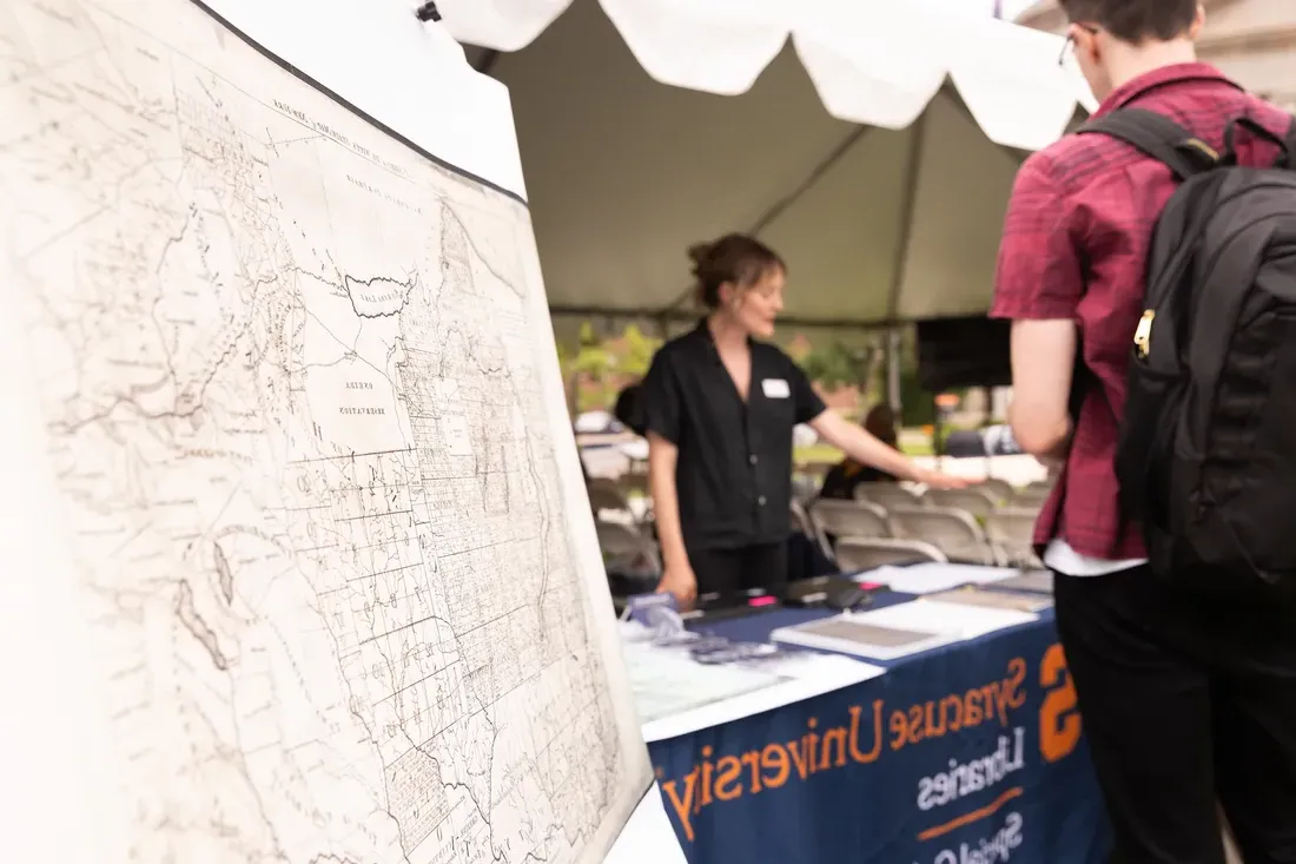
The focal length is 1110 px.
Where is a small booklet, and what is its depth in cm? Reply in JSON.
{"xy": [860, 637], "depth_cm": 207.9}
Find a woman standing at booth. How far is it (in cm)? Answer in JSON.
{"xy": [738, 430], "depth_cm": 267.7}
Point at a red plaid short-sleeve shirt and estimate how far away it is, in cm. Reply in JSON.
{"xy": [1103, 270], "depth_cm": 149.4}
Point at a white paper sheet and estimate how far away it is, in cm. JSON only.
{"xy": [726, 685], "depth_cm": 181.8}
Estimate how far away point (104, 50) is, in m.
0.877
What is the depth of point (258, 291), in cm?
94.5
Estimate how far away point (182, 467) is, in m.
0.872
